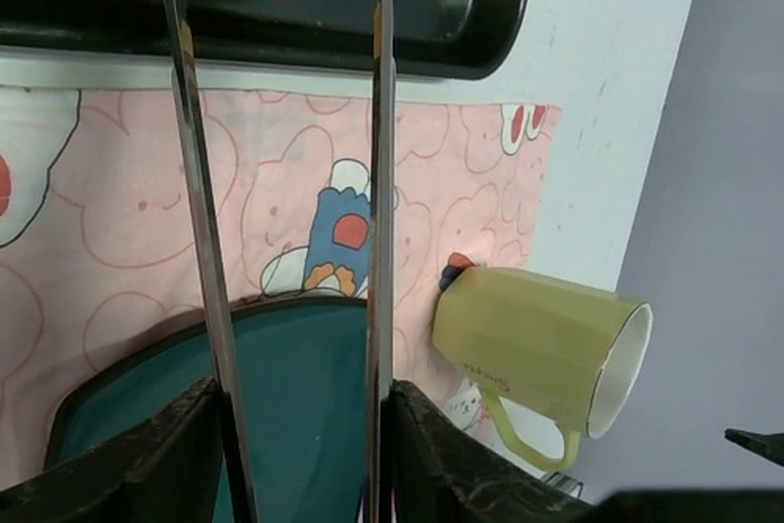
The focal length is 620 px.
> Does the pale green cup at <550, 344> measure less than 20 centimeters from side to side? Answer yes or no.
yes
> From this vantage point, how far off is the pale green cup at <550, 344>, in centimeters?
33.7 centimeters
